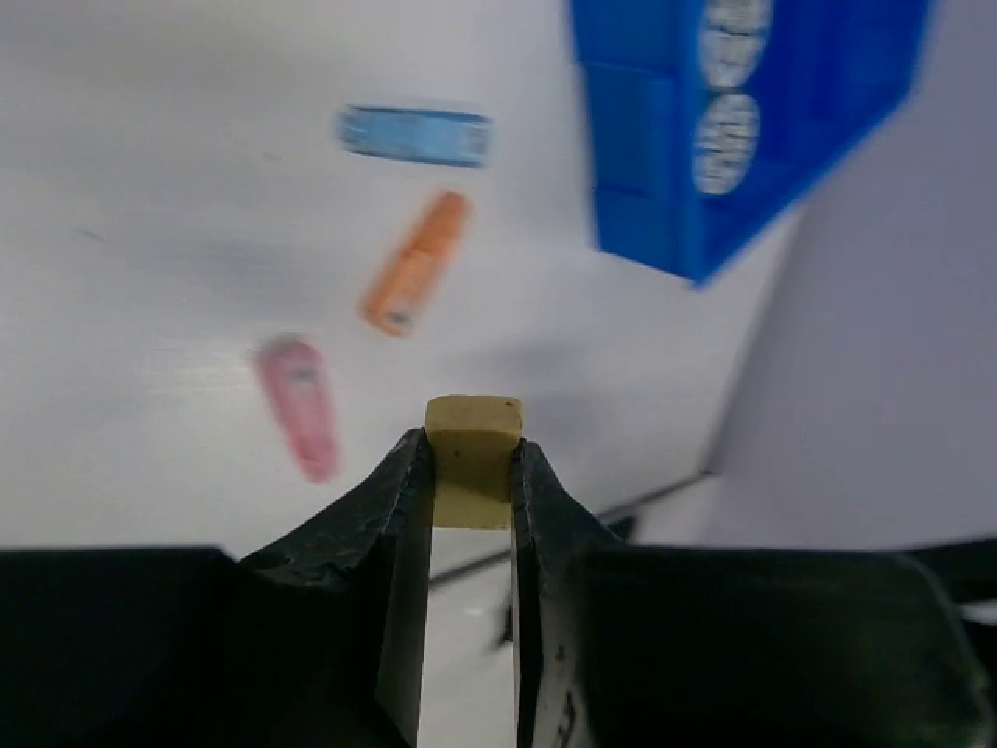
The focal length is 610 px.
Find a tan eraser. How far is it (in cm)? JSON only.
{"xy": [472, 429], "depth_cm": 13.2}
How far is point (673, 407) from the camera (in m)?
0.64
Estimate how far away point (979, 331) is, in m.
0.61
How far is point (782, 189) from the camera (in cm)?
44.8
